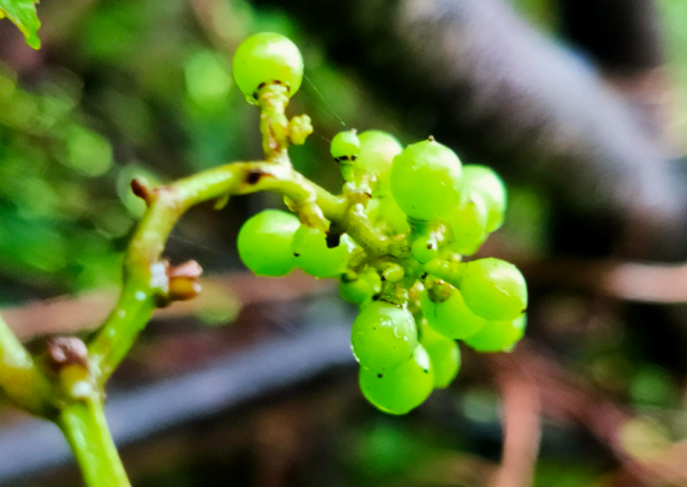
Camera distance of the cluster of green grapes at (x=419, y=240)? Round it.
About 10 centimeters.
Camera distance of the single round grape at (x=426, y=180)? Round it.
About 10 centimeters.
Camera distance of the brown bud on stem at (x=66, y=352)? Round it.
About 10 centimeters.
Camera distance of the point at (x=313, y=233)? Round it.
About 11 centimeters.
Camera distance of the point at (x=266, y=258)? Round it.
About 12 centimeters.
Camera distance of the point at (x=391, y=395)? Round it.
About 11 centimeters.
